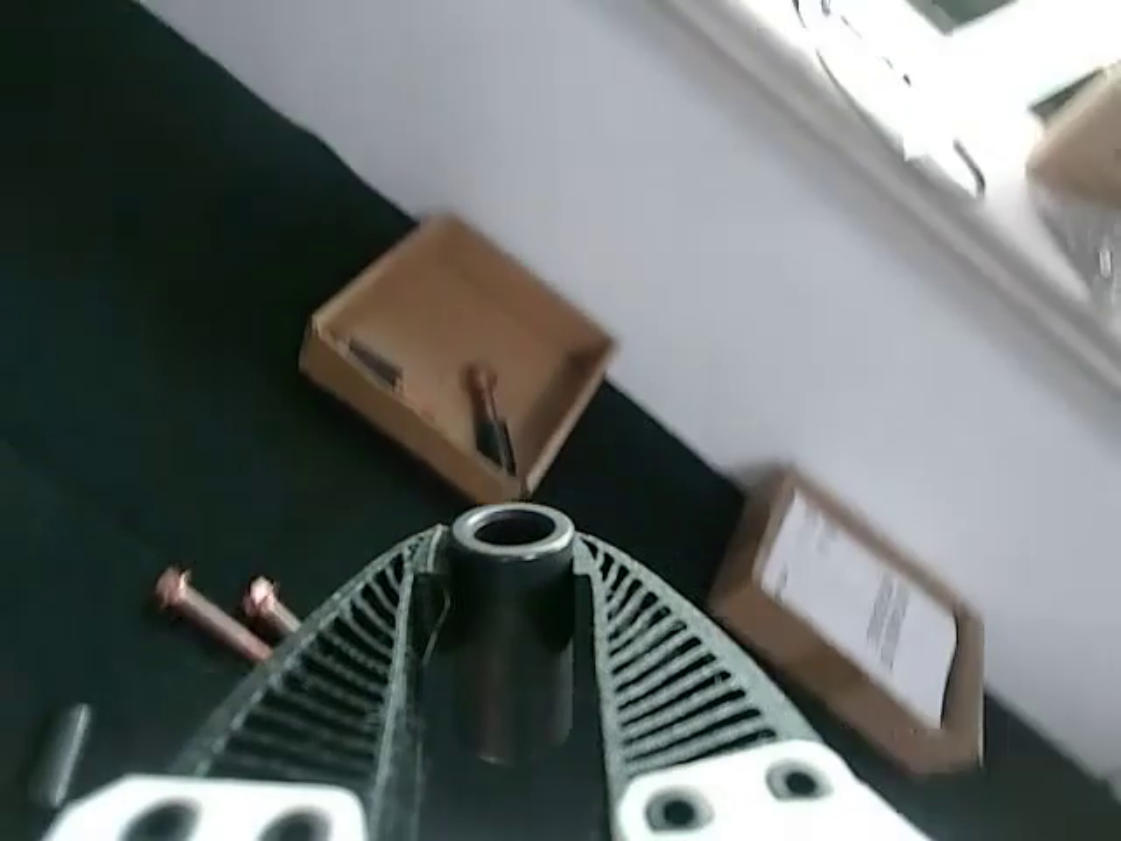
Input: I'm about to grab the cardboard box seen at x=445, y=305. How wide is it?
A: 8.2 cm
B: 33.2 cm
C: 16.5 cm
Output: C
